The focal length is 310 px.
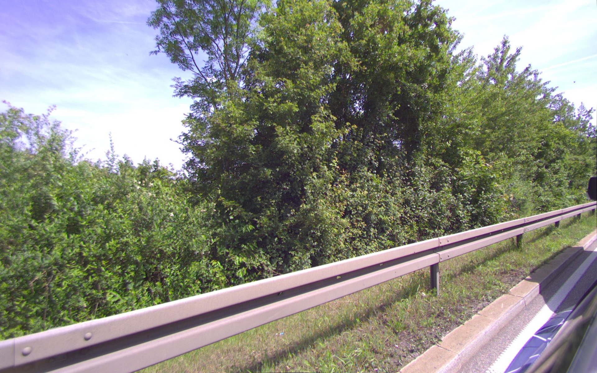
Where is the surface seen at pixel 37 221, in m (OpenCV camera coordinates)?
(-2.71, 0.39, 3.26)

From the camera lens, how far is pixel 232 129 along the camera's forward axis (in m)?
5.78

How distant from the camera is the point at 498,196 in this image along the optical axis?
11.3 metres

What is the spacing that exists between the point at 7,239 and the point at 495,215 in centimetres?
1267

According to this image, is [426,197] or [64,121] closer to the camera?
[64,121]

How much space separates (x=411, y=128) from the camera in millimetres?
9047

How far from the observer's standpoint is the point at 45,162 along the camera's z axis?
4.08 m

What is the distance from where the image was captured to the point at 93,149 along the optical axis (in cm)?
412

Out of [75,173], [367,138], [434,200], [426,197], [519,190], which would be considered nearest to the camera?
[75,173]

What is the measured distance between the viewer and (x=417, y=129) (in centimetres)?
871

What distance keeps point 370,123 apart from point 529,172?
1328 cm

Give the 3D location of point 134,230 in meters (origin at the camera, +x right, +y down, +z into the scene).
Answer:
(-2.05, 0.59, 3.97)

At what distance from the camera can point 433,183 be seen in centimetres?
1081

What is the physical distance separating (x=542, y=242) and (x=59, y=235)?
31.9 feet

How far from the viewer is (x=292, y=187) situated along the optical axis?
225 inches

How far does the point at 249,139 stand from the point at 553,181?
1979cm

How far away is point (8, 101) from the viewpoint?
431cm

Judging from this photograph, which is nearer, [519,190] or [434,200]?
[434,200]

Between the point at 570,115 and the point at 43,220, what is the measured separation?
126 ft

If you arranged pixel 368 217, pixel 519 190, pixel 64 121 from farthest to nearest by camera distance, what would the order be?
pixel 519 190, pixel 368 217, pixel 64 121

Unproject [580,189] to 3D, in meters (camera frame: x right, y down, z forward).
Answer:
(20.00, 0.43, 21.55)

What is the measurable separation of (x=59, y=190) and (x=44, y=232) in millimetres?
432

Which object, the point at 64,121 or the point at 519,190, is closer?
the point at 64,121
